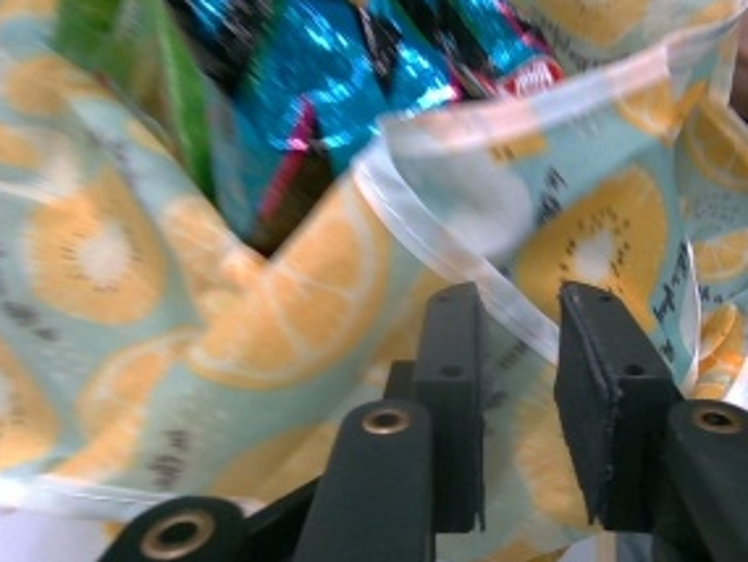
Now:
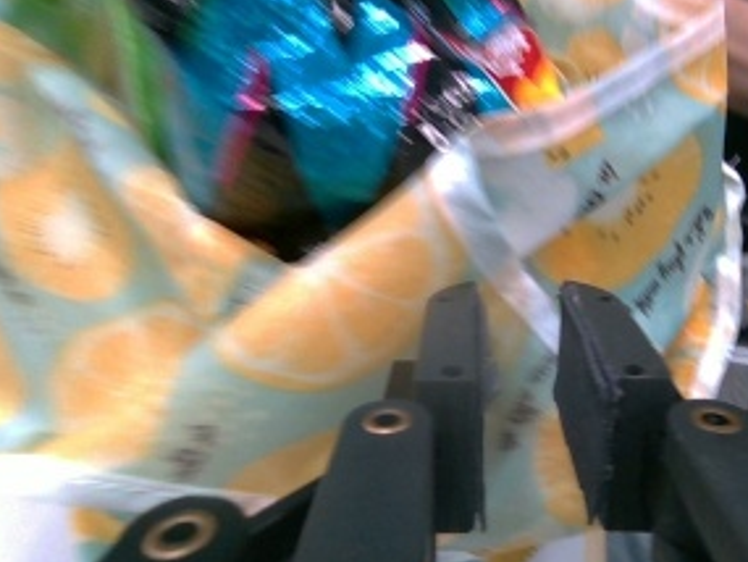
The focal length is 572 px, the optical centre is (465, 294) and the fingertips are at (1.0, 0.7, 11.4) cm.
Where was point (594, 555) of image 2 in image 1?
out of view
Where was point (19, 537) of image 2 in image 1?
[37, 552]
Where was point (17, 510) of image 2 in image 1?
[36, 527]
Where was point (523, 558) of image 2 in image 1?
out of view
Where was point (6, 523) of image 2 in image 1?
[28, 535]
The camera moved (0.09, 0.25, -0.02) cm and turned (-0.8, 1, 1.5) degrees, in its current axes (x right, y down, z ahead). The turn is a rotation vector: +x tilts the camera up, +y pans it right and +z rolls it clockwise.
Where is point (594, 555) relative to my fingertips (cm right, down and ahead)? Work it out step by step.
Match in image 1: out of view, so can't triangulate
Estimated depth ≈ 20.0 cm
Right of the camera = (x - centre x) * depth / focal length = (594 - 465) * 20.0 / 572 = 4.5 cm
Down from the camera = (y - centre y) * depth / focal length = (555 - 294) * 20.0 / 572 = 9.1 cm
Offset = (right, down, depth) - fingertips = (4.5, 9.1, 20.0) - (1.0, 0.7, 11.4) = (3.5, 8.4, 8.6) cm
Is that point where the fingertips would close? no
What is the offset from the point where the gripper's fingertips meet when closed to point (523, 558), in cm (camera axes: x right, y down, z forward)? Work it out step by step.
Match in image 1: out of view, so can't triangulate
Estimated depth ≈ 19.4 cm
Right of the camera = (x - centre x) * depth / focal length = (523 - 465) * 19.4 / 572 = 2.0 cm
Down from the camera = (y - centre y) * depth / focal length = (558 - 294) * 19.4 / 572 = 9.0 cm
Offset = (right, down, depth) - fingertips = (2.0, 9.0, 19.4) - (1.0, 0.7, 11.4) = (1.0, 8.3, 8.0) cm
Is that point where the fingertips would close? no
